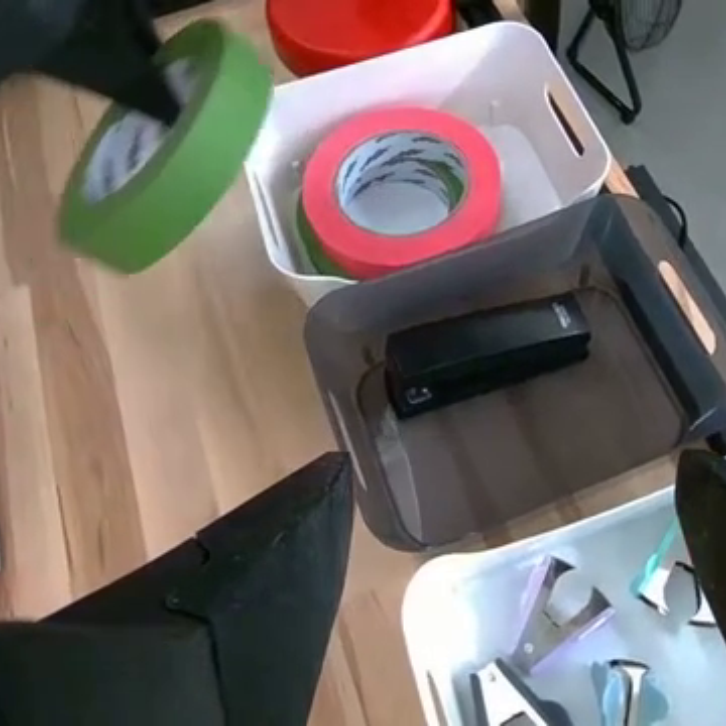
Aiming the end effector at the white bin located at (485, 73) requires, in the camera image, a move up.
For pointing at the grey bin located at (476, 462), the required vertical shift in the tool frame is down.
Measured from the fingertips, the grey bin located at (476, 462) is 0.271 meters away.
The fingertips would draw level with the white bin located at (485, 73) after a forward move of 0.375 meters.
